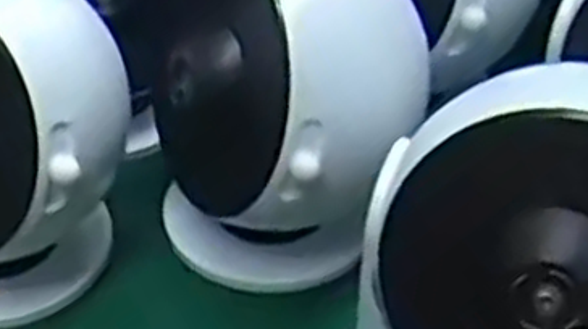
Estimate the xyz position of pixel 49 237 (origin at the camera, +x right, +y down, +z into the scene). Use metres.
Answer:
(-0.094, 0.028, 0.407)

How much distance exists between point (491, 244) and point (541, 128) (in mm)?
34

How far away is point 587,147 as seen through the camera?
0.29m

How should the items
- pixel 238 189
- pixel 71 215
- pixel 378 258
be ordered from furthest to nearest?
1. pixel 71 215
2. pixel 238 189
3. pixel 378 258

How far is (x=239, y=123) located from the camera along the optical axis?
0.36m

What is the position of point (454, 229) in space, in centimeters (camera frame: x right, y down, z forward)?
(4.4, 1.8, 30.2)

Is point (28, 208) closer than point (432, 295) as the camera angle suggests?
No

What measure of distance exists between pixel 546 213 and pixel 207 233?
0.16m

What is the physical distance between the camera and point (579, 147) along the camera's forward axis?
289 millimetres

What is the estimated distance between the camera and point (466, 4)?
1.351ft

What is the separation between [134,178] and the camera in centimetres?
43.0

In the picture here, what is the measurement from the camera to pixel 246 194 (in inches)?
14.32

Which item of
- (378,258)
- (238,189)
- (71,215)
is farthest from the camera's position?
(71,215)

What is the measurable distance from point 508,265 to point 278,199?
0.296 feet

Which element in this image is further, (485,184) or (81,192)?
(81,192)

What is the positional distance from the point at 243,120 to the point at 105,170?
6.6 cm

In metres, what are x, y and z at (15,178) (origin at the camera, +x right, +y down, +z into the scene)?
(-0.090, 0.004, 0.343)

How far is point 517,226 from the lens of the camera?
295 millimetres

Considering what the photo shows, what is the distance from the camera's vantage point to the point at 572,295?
0.959 feet

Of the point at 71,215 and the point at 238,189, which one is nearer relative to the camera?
the point at 238,189

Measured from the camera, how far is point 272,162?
35.3 centimetres
